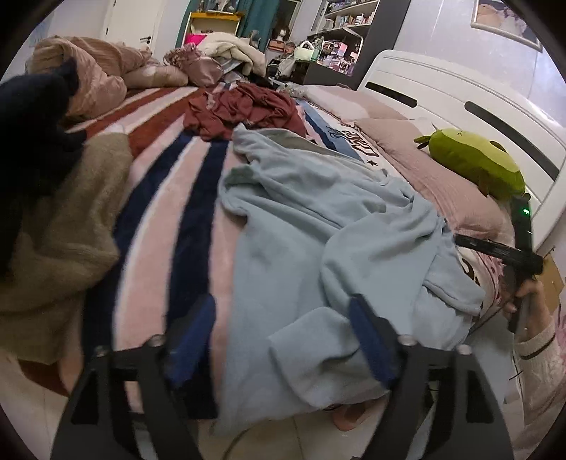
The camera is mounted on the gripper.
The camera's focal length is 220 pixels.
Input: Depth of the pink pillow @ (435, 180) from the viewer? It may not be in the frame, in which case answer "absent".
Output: 43.1 cm
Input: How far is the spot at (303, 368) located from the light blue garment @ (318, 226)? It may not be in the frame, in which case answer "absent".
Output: 13.9 cm
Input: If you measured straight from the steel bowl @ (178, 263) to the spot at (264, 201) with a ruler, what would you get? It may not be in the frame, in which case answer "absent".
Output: absent
